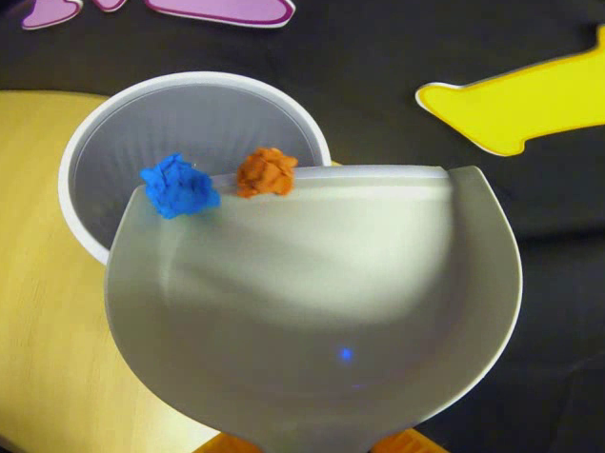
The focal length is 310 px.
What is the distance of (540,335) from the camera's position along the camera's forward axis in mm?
456

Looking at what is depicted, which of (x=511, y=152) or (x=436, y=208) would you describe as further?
(x=511, y=152)

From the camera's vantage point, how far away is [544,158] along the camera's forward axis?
296mm

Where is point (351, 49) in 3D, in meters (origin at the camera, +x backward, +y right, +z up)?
(-0.255, 0.045, 0.207)

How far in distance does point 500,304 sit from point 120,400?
49.7 centimetres

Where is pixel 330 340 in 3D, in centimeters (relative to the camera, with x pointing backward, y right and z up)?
(-15.0, 1.5, -6.8)

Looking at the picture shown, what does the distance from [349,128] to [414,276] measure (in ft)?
1.029

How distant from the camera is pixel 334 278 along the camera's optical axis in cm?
16.7

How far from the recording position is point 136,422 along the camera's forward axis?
32.1 centimetres

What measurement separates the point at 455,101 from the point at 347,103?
0.132 metres

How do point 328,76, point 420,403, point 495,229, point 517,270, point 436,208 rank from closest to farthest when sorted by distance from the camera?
point 420,403, point 517,270, point 495,229, point 436,208, point 328,76

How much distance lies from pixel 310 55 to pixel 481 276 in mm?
290

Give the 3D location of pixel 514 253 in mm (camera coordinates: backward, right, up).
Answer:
(-128, 107, -11)

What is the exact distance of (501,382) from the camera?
0.485m

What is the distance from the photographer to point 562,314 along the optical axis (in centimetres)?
43.0

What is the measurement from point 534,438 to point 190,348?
0.758 m

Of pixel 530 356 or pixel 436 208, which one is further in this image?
pixel 530 356

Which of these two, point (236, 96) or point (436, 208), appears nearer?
point (436, 208)

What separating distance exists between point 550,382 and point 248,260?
26.96 inches

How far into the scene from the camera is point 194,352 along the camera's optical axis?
143 mm

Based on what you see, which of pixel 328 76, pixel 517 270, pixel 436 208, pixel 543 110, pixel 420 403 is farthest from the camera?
pixel 328 76

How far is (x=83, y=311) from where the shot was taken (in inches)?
14.27

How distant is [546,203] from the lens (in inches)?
15.44
